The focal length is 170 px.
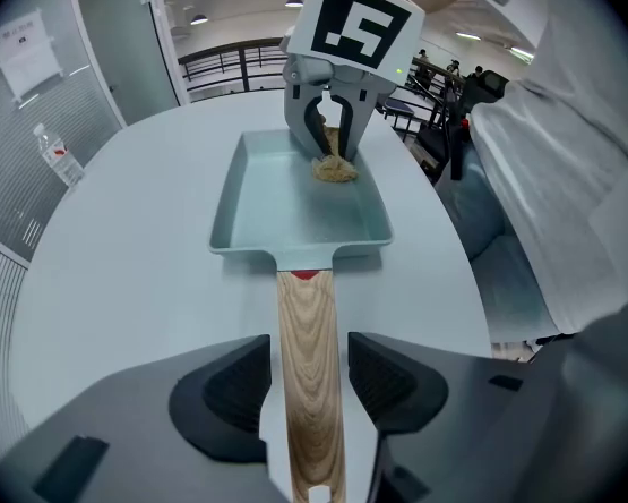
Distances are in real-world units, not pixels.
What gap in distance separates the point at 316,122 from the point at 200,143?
0.790 feet

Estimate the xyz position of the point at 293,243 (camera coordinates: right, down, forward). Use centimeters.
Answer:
(-2.1, -0.9, 17.5)

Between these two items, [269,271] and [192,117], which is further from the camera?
[192,117]

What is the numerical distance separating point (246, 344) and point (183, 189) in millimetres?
241

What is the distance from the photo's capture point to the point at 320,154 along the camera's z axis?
203mm

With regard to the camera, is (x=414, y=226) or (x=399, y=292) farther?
(x=414, y=226)

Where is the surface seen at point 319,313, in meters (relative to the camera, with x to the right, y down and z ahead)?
(0.004, 0.039, 0.104)

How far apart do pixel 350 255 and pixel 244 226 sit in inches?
4.63

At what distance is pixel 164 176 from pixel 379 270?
353 millimetres

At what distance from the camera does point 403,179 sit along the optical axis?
0.246 meters

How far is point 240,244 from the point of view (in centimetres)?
16.9

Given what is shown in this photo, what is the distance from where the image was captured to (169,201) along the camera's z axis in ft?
0.632

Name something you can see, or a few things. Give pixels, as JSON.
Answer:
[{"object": "clear bottle", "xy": [61, 155]}, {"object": "railing", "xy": [234, 64]}]

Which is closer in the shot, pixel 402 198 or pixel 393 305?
pixel 393 305

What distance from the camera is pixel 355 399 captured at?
114mm

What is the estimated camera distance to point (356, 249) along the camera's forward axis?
152 mm

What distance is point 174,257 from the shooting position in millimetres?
158

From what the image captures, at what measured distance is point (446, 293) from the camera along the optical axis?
0.547 ft
